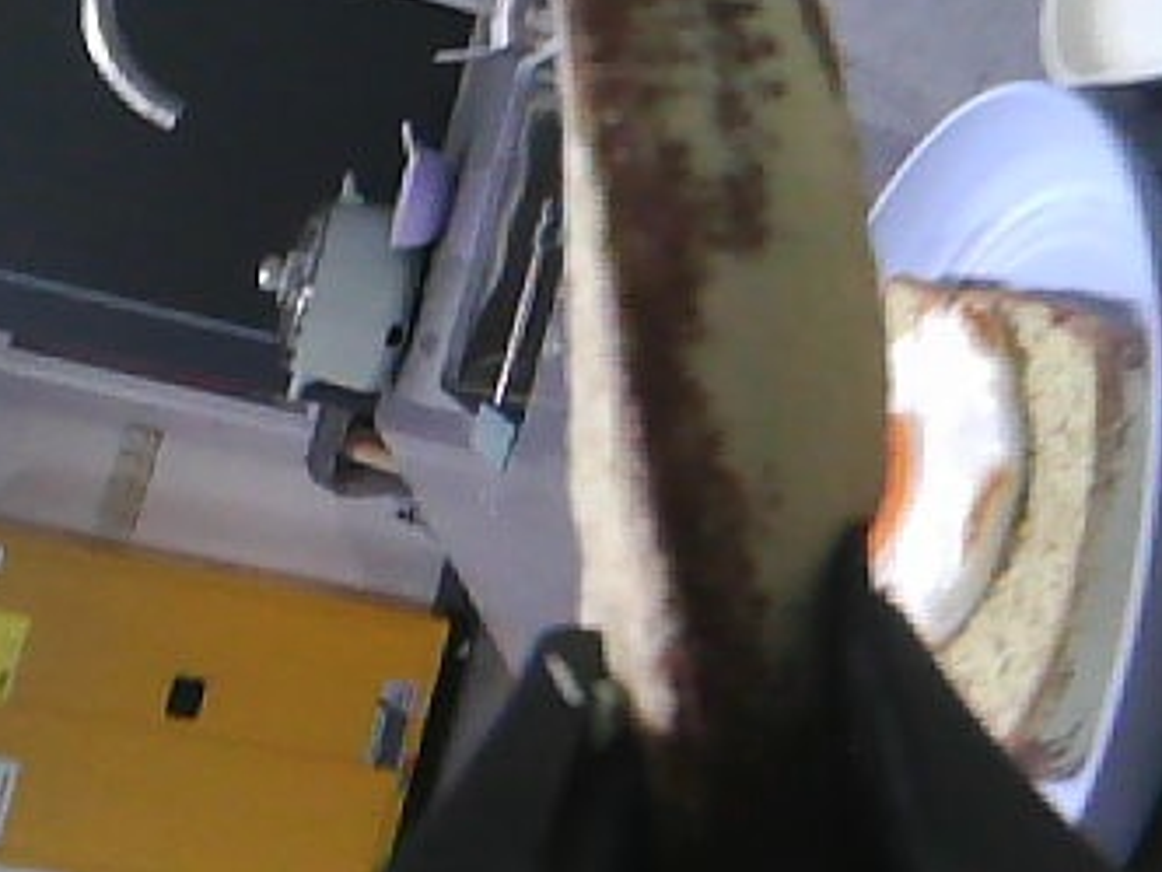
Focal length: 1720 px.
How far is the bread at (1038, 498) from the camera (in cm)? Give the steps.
Physical size ≈ 10.4 cm
Edge pixels: (1008, 293), (1077, 761)
Size in the image = √((1077 − 1008)² + (761 − 293)²) = 473 px
Distance = focal length × physical size ÷ size in the image = 1720 × 10.4 ÷ 473 = 37.8 cm
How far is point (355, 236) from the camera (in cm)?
213.8
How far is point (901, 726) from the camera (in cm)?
9.4
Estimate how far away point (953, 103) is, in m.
0.533
